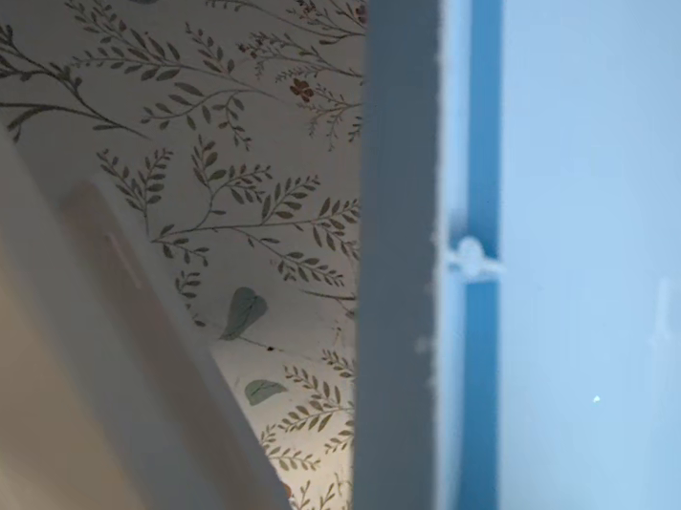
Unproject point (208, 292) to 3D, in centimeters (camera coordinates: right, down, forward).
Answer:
(-6.1, 1.9, 34.6)

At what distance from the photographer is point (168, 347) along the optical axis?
0.554 ft

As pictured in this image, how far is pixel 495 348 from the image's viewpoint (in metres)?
0.07

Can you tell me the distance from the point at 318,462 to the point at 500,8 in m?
0.31

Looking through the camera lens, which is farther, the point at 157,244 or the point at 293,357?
the point at 293,357

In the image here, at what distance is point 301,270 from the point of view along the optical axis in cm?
38.1

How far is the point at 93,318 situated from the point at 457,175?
92 mm

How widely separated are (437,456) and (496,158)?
0.03 metres

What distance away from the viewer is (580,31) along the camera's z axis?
0.299 ft

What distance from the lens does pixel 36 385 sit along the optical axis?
0.14 m

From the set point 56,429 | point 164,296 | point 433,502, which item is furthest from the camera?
point 164,296

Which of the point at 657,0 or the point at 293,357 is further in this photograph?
the point at 293,357

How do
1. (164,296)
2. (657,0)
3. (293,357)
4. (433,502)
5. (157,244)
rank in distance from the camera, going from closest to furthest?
(433,502), (657,0), (164,296), (157,244), (293,357)

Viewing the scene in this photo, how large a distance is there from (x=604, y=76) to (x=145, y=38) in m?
0.31

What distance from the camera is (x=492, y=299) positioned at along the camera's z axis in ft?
0.24

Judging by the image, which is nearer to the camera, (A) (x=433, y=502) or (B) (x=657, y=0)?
(A) (x=433, y=502)

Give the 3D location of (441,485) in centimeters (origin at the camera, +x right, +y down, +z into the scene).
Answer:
(1.1, 2.2, 6.5)

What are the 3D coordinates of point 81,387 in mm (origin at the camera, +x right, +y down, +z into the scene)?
(-46, 24, 134)

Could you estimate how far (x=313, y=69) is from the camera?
430 mm

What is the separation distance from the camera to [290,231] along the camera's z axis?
1.260ft

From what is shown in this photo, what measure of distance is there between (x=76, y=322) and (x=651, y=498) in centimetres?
11.2

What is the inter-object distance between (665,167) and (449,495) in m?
0.08

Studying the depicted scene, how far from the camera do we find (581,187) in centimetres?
8.9
